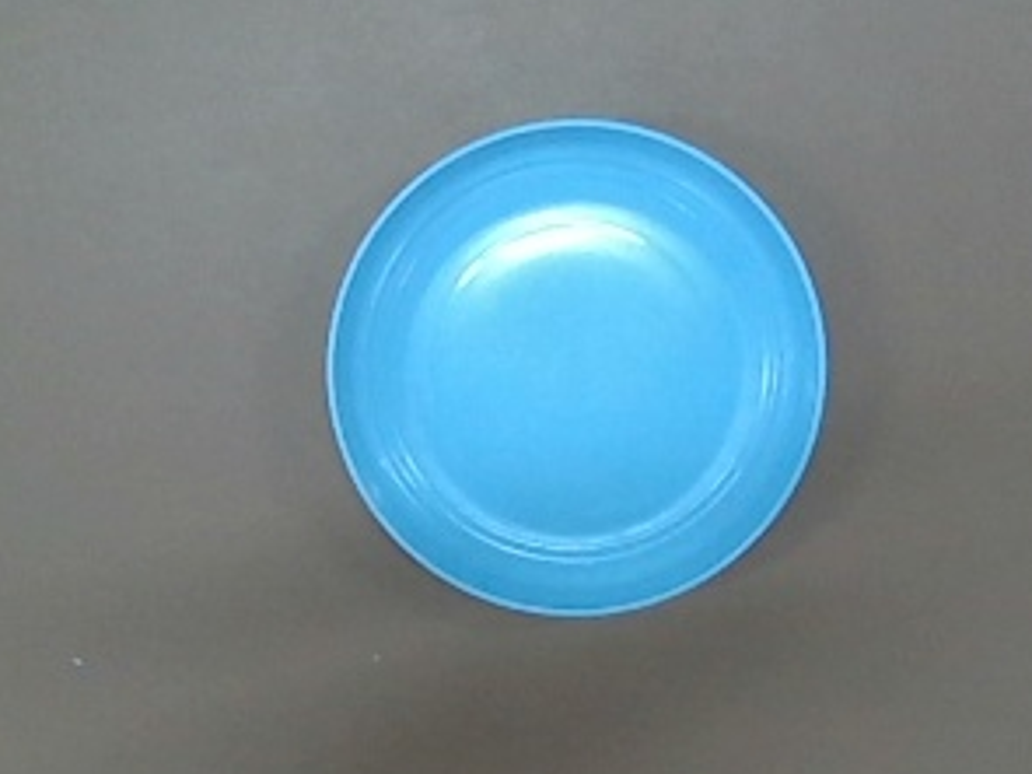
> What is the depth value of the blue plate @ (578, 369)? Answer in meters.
0.556 meters
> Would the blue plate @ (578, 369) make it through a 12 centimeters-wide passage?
No
